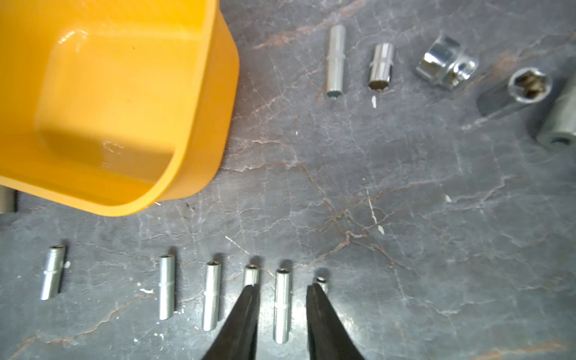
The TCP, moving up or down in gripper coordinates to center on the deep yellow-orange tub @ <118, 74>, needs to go 0.086 metres up.
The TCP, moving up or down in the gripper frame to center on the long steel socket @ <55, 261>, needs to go 0.066 metres down.
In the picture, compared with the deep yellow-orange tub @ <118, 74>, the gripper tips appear lower.
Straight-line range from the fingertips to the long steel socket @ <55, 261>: 0.245 metres.
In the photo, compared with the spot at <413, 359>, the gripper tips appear higher.
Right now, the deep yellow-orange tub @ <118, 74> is 0.245 metres from the gripper tips.
